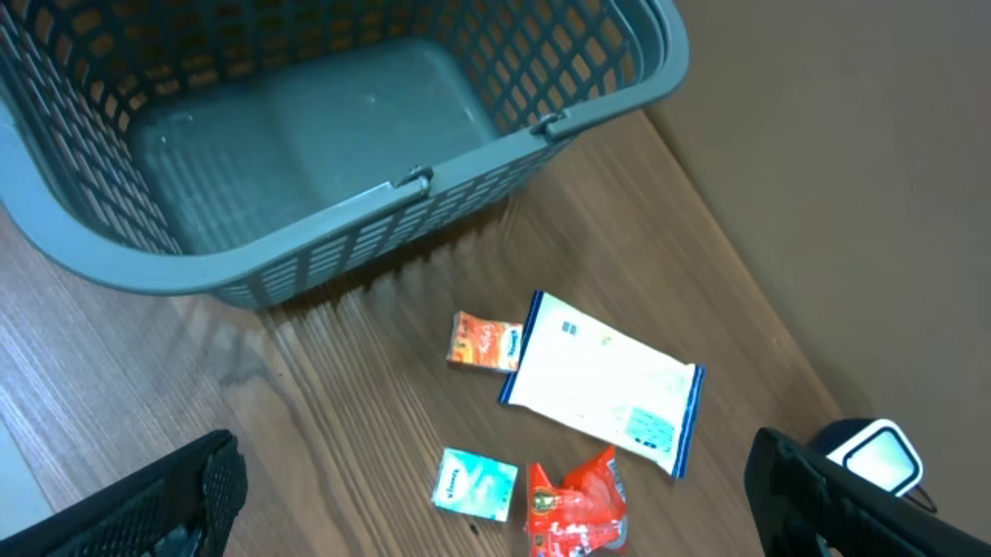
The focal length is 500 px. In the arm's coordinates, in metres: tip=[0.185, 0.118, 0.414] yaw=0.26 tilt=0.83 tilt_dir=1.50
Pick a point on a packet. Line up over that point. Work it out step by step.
Packet: at (576, 511)
Going straight down, the gripper lands at: (347, 445)
Offset right in the image: about 0.216 m
Offset up in the image: about -0.060 m
Image right, in the arm's axes = (cos(yaw), sin(yaw)) = (cos(0.26), sin(0.26)) = (0.966, 0.257)
Image up, in the arm's axes = (-sin(yaw), cos(yaw)) = (-0.257, 0.966)
Move = offset right * image right + offset up * image up = 0.216 * (0.966, 0.257) + (-0.060) * (-0.257, 0.966) = (0.224, -0.002) m
New position = tip + move = (0.185, 0.118) + (0.224, -0.002) = (0.409, 0.116) m
Distance to move = sqrt(0.224^2 + (-0.002)^2) = 0.224 m
Lined up before moving (within 0.02 m)? 0.224 >= 0.02, so no
